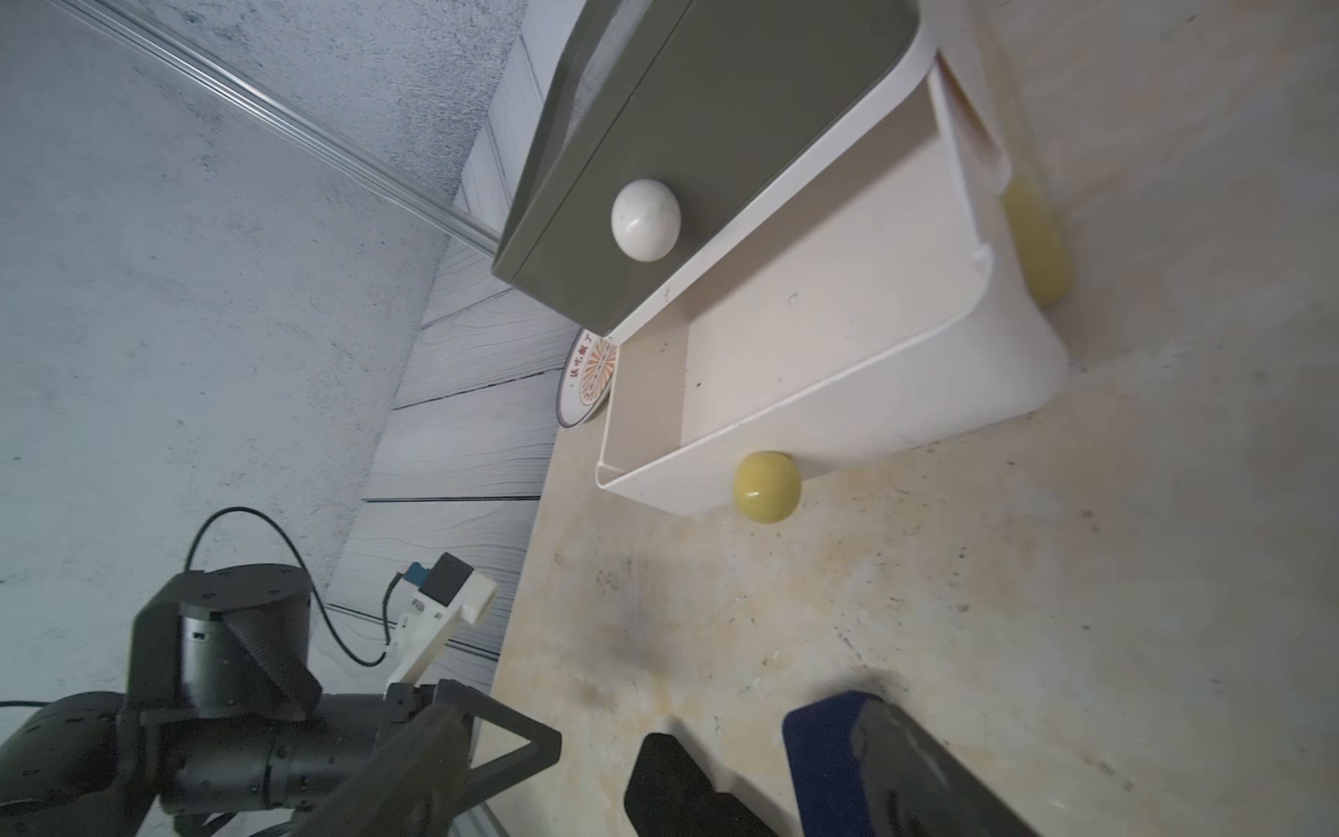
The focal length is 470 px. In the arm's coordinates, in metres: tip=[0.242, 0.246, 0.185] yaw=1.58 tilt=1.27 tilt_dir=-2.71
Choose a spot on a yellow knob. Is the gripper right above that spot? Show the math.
Yellow knob: at (764, 475)
Where the gripper would land: (1018, 753)
Gap right in the picture ≈ -0.018 m
Gap up in the picture ≈ 0.084 m
Picture right, in the arm's axes = (cos(yaw), sin(yaw)) = (cos(1.58), sin(1.58)) = (-0.009, 1.000)
Picture up, in the arm's axes = (-sin(yaw), cos(yaw)) = (-1.000, -0.009)
Move = gap right · picture right + gap up · picture up = -0.018 · (-0.009, 1.000) + 0.084 · (-1.000, -0.009) = (-0.084, -0.019) m
Target = tip + move = (0.242, 0.246) + (-0.084, -0.019) = (0.158, 0.227) m
Length of the move = √((-0.084)² + (-0.019)²) = 0.086 m
Lined up (within 0.02 m)? 0.086 ≥ 0.02, so no
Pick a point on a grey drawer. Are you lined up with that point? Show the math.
Grey drawer: at (694, 91)
Where the gripper would land: (1018, 753)
Gap right in the picture ≈ 0.034 m, after correcting for the viewing angle (in raw pixels, the point is left of the landing spot)
Gap up in the picture ≈ 0.179 m
Picture right, in the arm's axes = (cos(yaw), sin(yaw)) = (cos(1.58), sin(1.58)) = (-0.009, 1.000)
Picture up, in the arm's axes = (-sin(yaw), cos(yaw)) = (-1.000, -0.009)
Move = gap right · picture right + gap up · picture up = 0.034 · (-0.009, 1.000) + 0.179 · (-1.000, -0.009) = (-0.179, 0.032) m
Target = tip + move = (0.242, 0.246) + (-0.179, 0.032) = (0.063, 0.278) m
Length of the move = √((-0.179)² + 0.032²) = 0.182 m
Lined up (within 0.02 m)? 0.182 ≥ 0.02, so no
